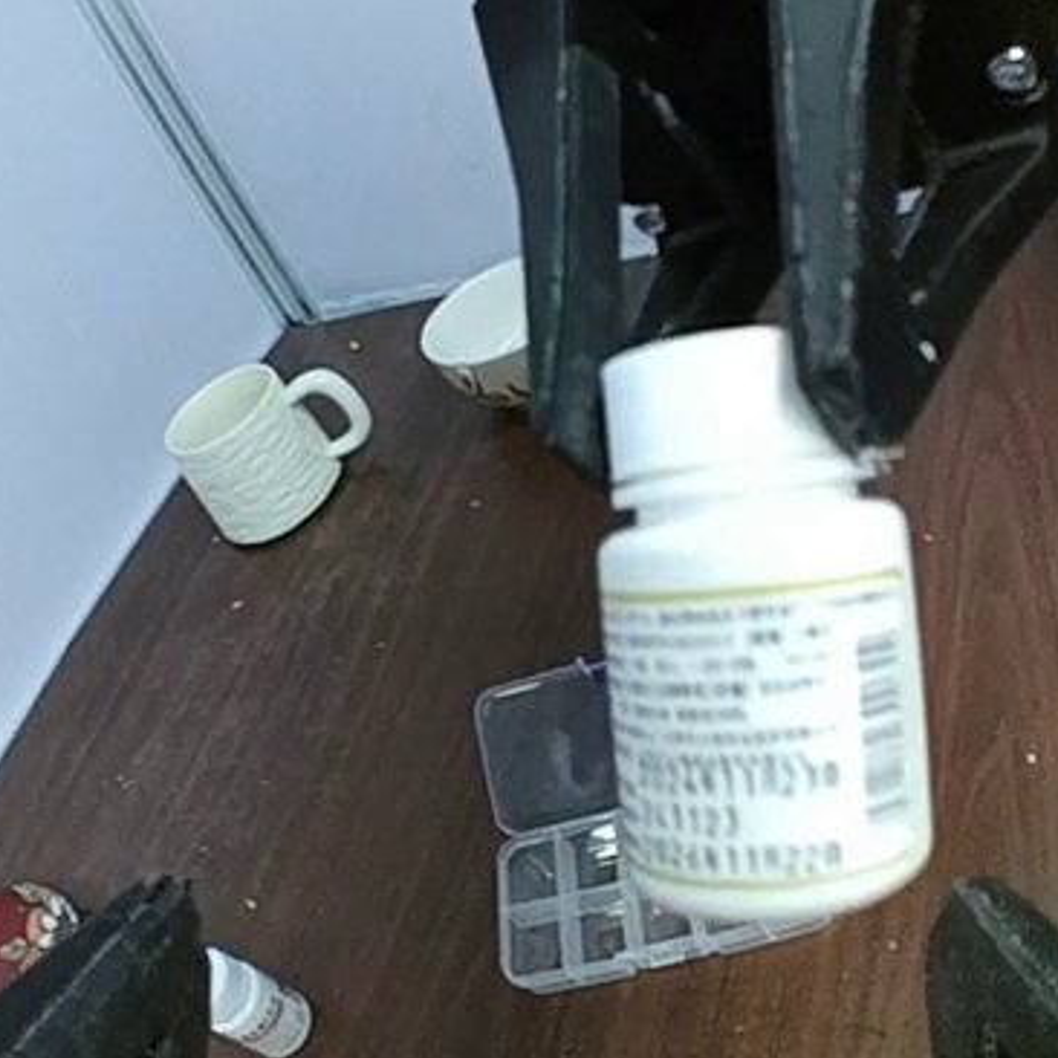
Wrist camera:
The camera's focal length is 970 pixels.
### How much jaw opening does the bottle require (inches)? Format: JSON
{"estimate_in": 1.3}

### What distance is the bottle from the camera at (inches)? Format: JSON
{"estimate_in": 3.4}

